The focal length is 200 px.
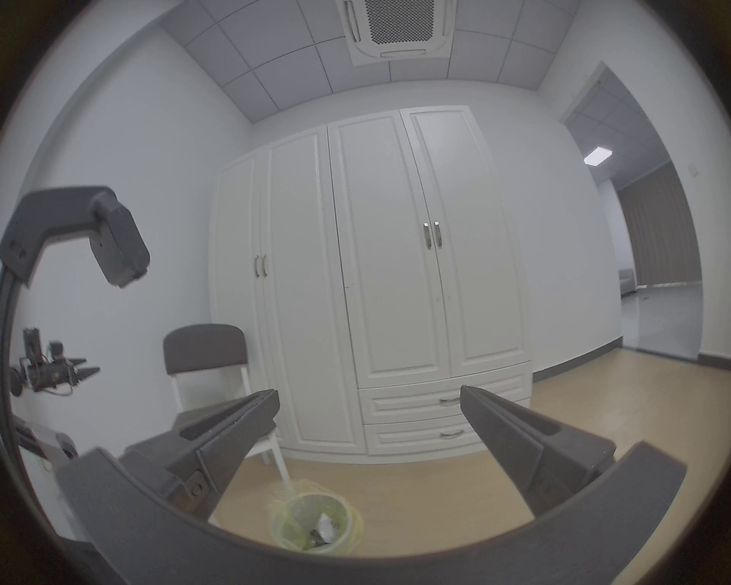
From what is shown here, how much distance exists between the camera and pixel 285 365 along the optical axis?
85.4cm

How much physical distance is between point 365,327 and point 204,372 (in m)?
1.08

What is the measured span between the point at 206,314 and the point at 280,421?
0.84m

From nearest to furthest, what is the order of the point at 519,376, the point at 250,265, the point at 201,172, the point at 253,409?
the point at 253,409 → the point at 519,376 → the point at 250,265 → the point at 201,172

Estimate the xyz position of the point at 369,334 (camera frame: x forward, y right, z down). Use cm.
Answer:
(80.4, 1.6, 17.3)

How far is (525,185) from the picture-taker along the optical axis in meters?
1.21

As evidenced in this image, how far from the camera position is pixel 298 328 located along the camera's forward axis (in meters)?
0.85

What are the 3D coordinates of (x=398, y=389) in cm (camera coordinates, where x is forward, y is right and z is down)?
(77.6, 14.1, 40.8)

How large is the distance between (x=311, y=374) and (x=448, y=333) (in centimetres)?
61.9

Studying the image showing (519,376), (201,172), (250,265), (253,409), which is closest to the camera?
(253,409)

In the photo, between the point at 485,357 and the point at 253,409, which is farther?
the point at 485,357

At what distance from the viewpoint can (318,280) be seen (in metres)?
0.84

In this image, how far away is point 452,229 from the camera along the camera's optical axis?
0.77 metres

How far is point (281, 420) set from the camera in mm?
853

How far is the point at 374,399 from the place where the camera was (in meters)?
0.79

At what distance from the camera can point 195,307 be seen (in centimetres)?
100.6

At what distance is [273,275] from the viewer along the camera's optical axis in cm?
87.4

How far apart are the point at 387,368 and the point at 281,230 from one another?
79.2 centimetres

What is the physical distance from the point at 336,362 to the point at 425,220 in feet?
2.33

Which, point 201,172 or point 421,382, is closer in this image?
point 421,382

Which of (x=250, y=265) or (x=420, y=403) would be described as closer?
(x=420, y=403)

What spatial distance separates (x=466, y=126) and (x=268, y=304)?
133.2cm

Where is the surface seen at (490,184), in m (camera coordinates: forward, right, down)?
(0.740, 0.570, -0.494)
